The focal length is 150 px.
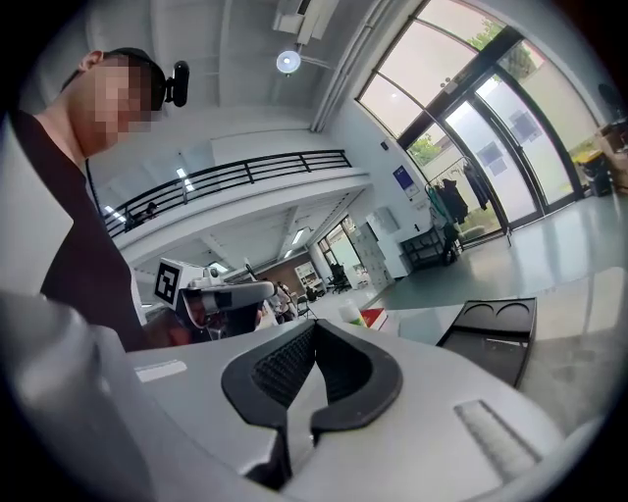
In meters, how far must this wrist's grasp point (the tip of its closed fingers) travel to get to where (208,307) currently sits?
0.160

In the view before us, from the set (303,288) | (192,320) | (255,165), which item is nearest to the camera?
(192,320)

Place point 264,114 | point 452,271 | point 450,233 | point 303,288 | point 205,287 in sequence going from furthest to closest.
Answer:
point 303,288 → point 264,114 → point 450,233 → point 452,271 → point 205,287

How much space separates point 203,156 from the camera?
123.45 inches

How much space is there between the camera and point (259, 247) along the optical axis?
15.969ft

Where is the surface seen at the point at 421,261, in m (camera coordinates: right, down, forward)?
(2.368, 0.328, 2.931)

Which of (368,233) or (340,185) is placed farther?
(368,233)

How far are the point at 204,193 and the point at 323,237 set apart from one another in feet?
14.383

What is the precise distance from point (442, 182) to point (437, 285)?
5.979 ft

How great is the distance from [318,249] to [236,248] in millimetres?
3141

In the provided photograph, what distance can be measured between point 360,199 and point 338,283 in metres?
3.211

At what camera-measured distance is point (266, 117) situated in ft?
11.133

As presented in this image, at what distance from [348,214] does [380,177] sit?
1.668 meters

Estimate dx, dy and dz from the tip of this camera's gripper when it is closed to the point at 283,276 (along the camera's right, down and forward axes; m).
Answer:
(-1.324, 1.153, 5.652)

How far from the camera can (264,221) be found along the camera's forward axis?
3.471m

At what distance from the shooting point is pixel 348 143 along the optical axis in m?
3.568

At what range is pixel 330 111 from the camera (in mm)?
3312

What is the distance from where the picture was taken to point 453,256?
2169 mm

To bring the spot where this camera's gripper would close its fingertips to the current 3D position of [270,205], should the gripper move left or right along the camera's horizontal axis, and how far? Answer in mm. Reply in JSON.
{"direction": "left", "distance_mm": 810}

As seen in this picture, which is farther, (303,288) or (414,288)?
(303,288)

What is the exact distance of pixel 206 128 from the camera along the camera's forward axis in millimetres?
2826

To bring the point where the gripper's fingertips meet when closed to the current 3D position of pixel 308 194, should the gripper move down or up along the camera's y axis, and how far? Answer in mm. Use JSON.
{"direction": "up", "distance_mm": 1079}

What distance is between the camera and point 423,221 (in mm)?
2730

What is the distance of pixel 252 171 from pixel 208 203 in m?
1.221

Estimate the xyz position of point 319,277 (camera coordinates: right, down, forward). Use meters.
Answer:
(0.124, 1.319, 6.165)

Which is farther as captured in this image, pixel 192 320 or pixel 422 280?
pixel 422 280

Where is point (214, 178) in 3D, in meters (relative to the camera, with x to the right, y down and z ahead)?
(-2.161, -1.440, 2.614)
